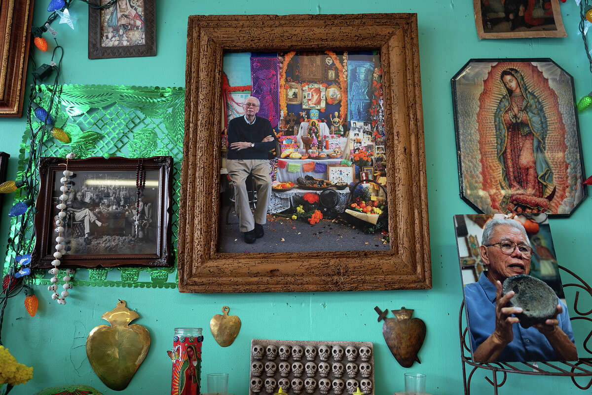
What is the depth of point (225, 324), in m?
1.28
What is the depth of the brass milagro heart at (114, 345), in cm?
127.5
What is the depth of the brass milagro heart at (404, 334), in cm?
127.1
